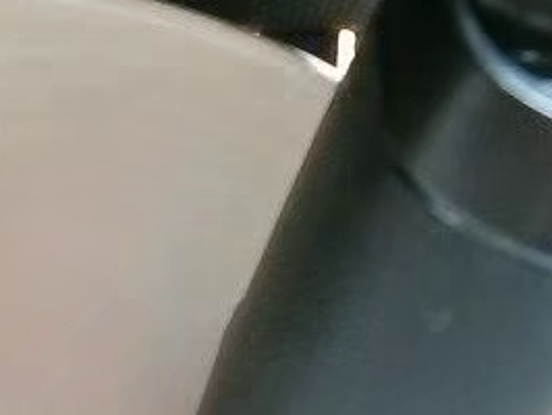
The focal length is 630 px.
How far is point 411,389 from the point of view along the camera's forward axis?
5.6 cm

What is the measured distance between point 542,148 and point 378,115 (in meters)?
0.014

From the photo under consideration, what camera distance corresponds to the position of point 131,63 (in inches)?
3.43

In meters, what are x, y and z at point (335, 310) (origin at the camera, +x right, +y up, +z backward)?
(0.005, -0.009, -0.057)

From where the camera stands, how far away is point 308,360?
59 mm

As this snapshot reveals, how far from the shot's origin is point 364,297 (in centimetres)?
5.5

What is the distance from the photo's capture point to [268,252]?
0.068m

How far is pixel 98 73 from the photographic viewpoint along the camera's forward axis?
0.297 feet

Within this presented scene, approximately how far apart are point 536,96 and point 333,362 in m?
0.028

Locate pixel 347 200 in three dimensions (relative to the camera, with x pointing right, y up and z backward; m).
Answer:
(0.006, 0.001, -0.057)

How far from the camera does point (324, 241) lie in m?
0.059

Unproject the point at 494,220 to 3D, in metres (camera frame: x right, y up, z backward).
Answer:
(0.017, -0.001, -0.050)

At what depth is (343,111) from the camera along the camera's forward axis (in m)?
0.060

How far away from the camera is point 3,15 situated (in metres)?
0.084
